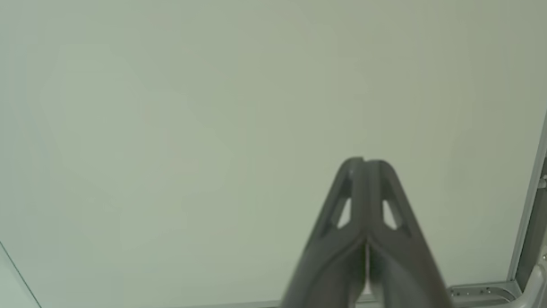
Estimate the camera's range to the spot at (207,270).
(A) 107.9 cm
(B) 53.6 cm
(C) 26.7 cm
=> A
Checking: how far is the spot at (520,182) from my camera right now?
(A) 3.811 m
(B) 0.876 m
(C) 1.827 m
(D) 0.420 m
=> B
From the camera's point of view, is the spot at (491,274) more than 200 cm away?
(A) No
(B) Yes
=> A
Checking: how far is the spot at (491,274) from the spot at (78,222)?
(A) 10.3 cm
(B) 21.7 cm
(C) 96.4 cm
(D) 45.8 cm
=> C
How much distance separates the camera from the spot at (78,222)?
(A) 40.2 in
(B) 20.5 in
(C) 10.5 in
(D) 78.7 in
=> A
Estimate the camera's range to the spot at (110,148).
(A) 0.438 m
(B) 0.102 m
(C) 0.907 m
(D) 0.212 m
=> C
